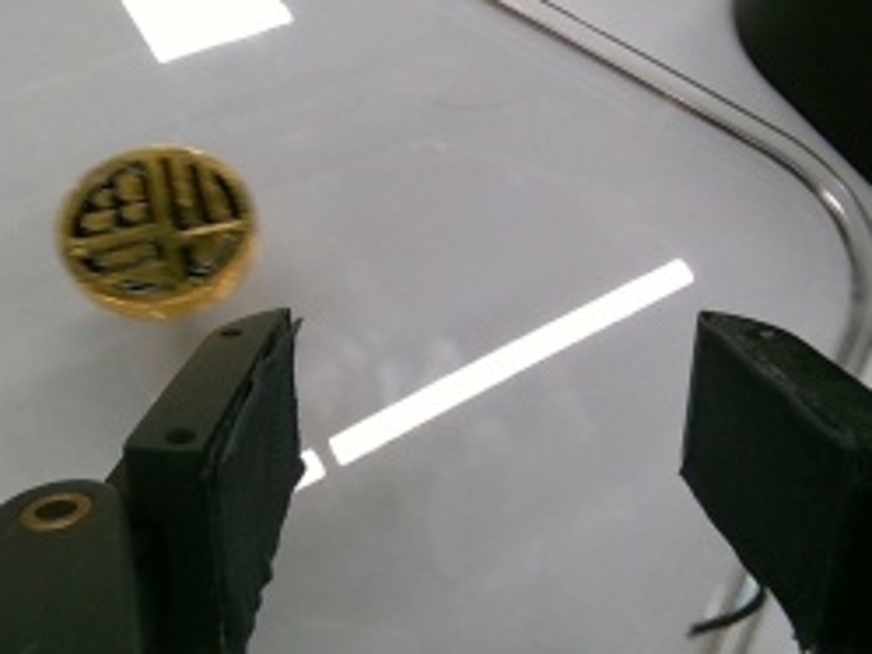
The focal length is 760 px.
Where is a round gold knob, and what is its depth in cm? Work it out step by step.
Position in the image: (159, 232)
Endpoints: (61, 232), (253, 232)
Apparent size = 253 - 61 = 192 px
Actual size ~ 3.4 cm
Distance from the camera = focal length * actual size / apparent size = 760 * 3.4 / 192 = 13.5 cm
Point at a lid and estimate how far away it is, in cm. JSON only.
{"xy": [527, 131], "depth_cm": 19.4}
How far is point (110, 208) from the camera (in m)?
0.138
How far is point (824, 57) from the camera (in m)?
0.188
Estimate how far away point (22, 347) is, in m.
0.157
